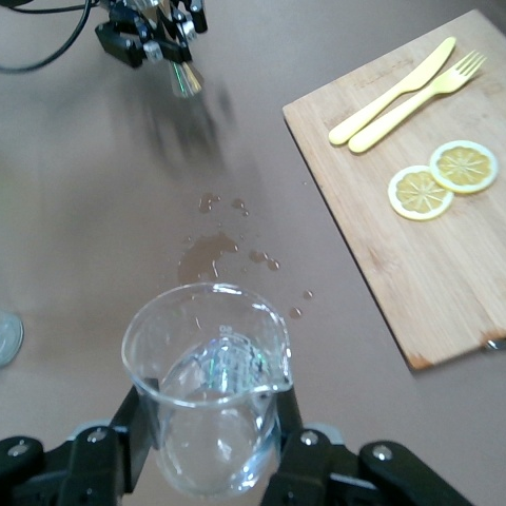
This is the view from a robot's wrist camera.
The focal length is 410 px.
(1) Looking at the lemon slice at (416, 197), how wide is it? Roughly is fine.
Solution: around 6cm
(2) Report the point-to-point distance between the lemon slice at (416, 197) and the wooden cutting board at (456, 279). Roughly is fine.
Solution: around 9cm
